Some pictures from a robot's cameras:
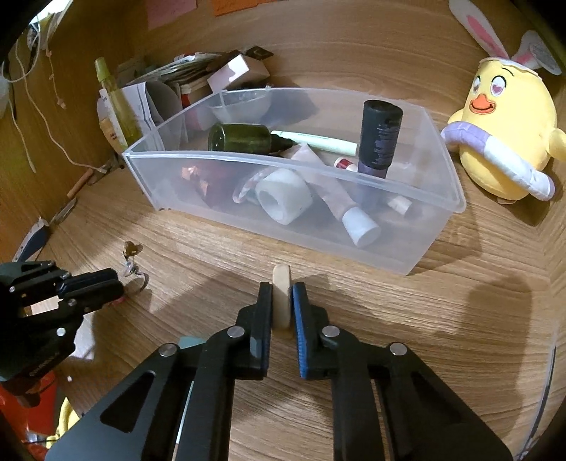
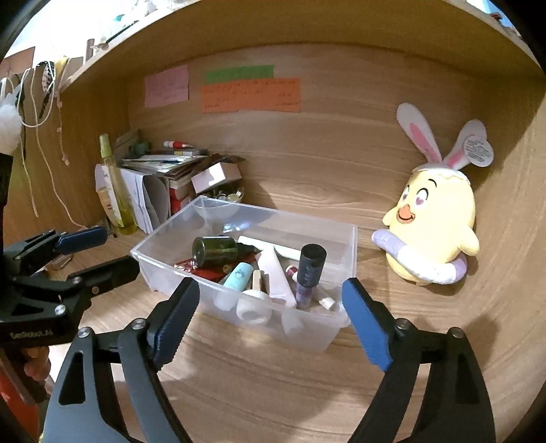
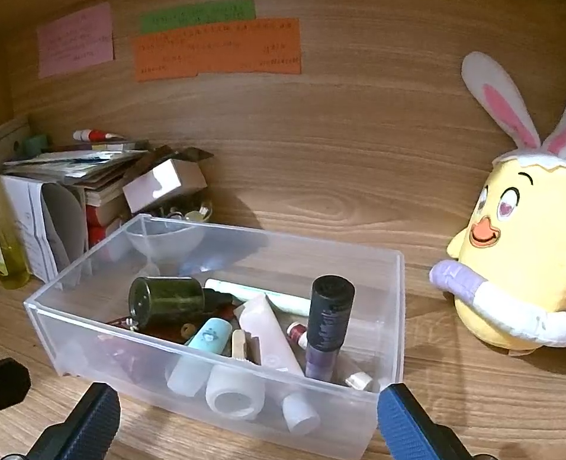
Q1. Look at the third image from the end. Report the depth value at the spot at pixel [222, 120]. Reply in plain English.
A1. The spot at pixel [222, 120] is at a depth of 10.3 inches.

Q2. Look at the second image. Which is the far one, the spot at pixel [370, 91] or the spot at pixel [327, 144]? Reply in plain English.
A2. Between the spot at pixel [370, 91] and the spot at pixel [327, 144], the object deeper in the scene is the spot at pixel [327, 144].

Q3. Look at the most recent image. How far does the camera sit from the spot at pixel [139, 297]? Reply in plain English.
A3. The estimated depth of the spot at pixel [139, 297] from the camera is 10.5 inches.

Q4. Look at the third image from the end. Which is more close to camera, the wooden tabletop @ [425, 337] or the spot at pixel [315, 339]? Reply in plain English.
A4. In the comparison between the wooden tabletop @ [425, 337] and the spot at pixel [315, 339], the closer to the camera is the spot at pixel [315, 339].

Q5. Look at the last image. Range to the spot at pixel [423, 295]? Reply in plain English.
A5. In camera coordinates, the spot at pixel [423, 295] has a depth of 14.5 inches.

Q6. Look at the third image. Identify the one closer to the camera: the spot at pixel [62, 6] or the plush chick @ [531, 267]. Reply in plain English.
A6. Depth-wise, of the spot at pixel [62, 6] and the plush chick @ [531, 267], the nearer is the plush chick @ [531, 267].

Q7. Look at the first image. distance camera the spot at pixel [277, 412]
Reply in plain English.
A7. The spot at pixel [277, 412] sits 3.6 inches from the camera.

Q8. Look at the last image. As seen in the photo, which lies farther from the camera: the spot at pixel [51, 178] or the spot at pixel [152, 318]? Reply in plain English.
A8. Out of the spot at pixel [51, 178] and the spot at pixel [152, 318], the one further from the camera is the spot at pixel [51, 178].

